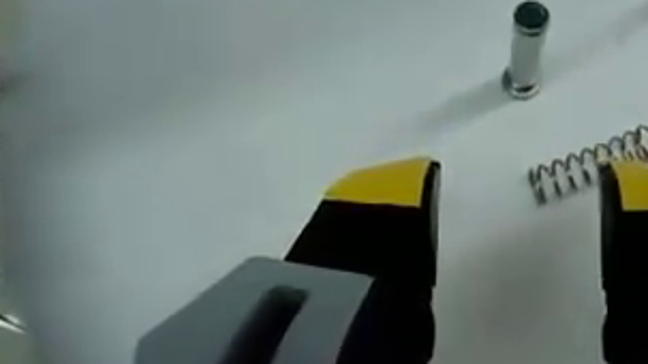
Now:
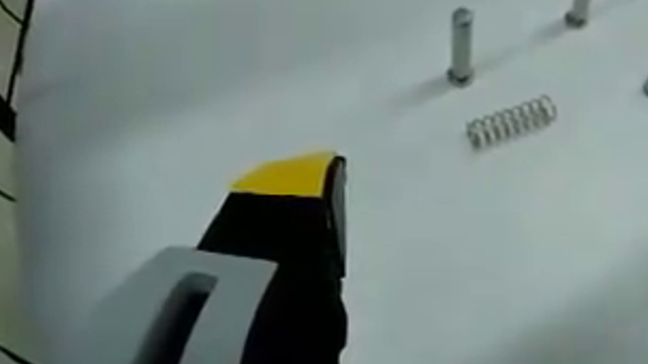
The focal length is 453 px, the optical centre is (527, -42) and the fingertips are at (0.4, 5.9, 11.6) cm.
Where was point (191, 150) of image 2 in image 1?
[193, 167]
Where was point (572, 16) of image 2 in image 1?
out of view
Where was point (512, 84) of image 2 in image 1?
[596, 99]
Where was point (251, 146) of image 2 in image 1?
[266, 165]
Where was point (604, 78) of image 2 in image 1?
out of view
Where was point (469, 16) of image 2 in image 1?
[541, 15]
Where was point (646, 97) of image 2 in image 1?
out of view
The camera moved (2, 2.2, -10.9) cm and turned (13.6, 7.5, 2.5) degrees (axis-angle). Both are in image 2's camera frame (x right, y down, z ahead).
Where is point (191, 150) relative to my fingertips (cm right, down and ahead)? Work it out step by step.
Same point in image 1: (193, 167)
Lens distortion: too large to triangulate
Estimated depth ≈ 19.8 cm
Right of the camera ≈ -20.2 cm
Down from the camera ≈ 11.6 cm
From the fingertips = (right, down, depth) - fingertips = (-20.2, 11.6, 19.8) - (0.4, 5.9, 11.6) = (-20.6, 5.7, 8.2) cm
Between the fingers? no
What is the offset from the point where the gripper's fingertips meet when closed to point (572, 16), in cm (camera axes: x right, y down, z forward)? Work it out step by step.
Same point in image 1: out of view, so can't triangulate
Estimated depth ≈ 32.4 cm
Right of the camera = (x - centre x) * depth / focal length = (572 - 527) * 32.4 / 453 = 3.2 cm
Down from the camera = (y - centre y) * depth / focal length = (16 - (-42)) * 32.4 / 453 = 4.1 cm
From the fingertips = (right, down, depth) - fingertips = (3.2, 4.1, 32.4) - (0.4, 5.9, 11.6) = (2.8, -1.8, 20.8) cm
Between the fingers? no
